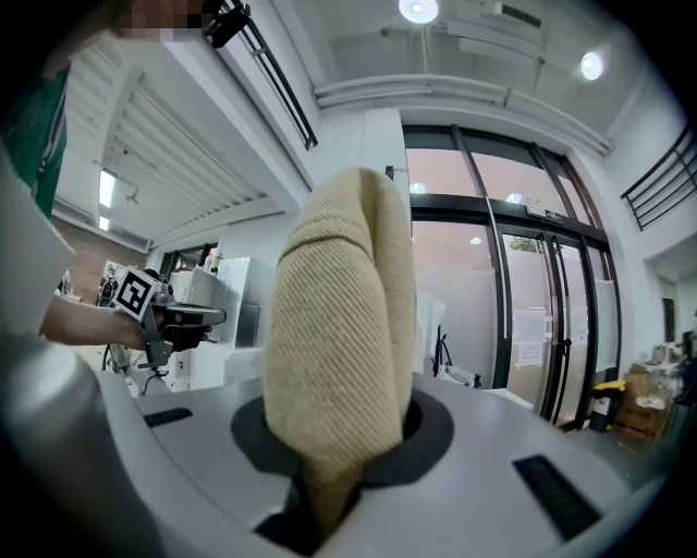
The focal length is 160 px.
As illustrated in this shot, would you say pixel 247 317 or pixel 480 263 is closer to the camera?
pixel 247 317

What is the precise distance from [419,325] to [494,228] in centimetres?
142.9

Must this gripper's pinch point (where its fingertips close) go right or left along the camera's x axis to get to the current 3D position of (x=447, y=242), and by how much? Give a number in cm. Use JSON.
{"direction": "right", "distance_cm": 102.4}

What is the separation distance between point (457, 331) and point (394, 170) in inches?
66.82

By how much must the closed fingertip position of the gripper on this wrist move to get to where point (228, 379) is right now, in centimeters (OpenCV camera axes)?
(-76.3, 58.5, 70.7)

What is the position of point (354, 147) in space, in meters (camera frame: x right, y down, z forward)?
(0.069, -1.636, 1.713)

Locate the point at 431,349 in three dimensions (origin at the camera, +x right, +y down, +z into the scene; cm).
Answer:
(49.2, 41.2, 87.5)

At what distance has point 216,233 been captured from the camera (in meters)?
2.08

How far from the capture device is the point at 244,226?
1854 millimetres

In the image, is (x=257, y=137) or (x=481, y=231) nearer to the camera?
(x=257, y=137)

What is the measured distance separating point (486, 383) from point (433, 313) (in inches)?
41.81

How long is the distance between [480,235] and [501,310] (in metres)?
0.80

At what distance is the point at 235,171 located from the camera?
4.295 feet

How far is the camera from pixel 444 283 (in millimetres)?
1442

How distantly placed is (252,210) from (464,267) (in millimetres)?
2466

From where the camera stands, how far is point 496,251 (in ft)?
4.36

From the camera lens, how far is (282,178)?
1.19 m

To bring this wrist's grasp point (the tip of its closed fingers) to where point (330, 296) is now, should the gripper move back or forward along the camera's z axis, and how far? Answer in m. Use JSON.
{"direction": "back", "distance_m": 0.051}

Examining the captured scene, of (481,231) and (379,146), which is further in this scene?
(379,146)

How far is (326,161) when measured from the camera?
1.75 meters

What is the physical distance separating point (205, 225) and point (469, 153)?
4083 millimetres

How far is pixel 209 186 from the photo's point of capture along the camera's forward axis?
1.47 m

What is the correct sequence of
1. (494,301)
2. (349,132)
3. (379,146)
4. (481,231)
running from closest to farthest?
(494,301) < (481,231) < (379,146) < (349,132)

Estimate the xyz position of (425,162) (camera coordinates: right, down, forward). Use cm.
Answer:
(104.0, -159.6, 184.7)

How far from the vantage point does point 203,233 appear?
6.943ft

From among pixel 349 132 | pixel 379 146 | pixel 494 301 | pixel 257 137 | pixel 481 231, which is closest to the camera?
pixel 257 137

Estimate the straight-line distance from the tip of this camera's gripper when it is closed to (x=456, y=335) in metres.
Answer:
1.62
